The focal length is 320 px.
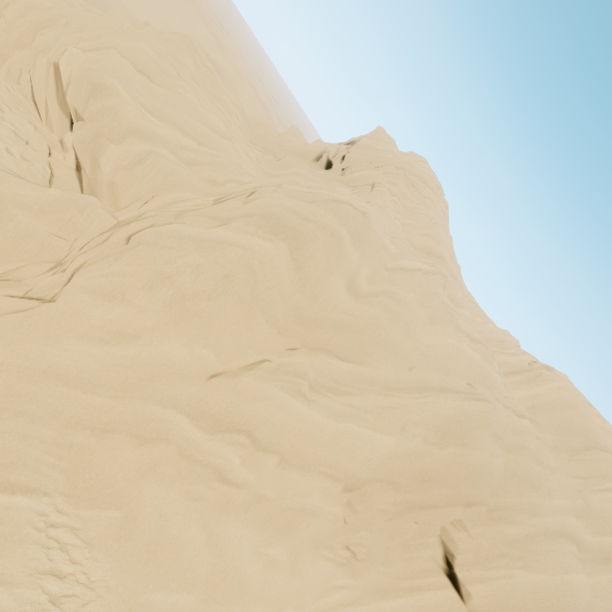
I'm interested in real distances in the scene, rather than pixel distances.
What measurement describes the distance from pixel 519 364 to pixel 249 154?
15948 mm

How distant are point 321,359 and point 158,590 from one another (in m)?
6.06

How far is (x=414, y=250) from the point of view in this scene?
15.1 metres

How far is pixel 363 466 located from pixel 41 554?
7.50m

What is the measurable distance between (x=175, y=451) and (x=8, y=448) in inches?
109

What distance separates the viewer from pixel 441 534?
11311 millimetres

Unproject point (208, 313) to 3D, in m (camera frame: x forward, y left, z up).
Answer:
(7.47, 2.29, -0.18)

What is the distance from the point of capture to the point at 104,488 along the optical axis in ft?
20.2

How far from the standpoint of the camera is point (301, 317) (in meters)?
9.23

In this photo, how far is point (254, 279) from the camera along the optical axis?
7.62m

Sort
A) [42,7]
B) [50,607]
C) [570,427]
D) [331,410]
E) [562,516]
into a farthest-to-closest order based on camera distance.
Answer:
[42,7] → [570,427] → [562,516] → [331,410] → [50,607]

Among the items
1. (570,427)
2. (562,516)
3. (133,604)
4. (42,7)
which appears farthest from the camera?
(42,7)

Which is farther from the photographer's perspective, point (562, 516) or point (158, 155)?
point (562, 516)

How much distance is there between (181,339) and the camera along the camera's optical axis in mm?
7283

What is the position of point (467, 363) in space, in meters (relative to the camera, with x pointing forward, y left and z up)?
(11.50, -5.81, -2.06)

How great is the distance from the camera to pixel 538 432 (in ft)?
42.9

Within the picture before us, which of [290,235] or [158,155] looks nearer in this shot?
[290,235]

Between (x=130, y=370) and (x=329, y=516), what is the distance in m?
6.84

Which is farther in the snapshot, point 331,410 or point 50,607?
point 331,410

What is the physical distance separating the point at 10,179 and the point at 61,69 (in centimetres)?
479

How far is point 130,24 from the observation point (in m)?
11.6

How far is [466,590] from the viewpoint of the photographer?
1042 centimetres

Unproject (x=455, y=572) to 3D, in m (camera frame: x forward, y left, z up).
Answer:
(10.69, -5.00, -8.92)
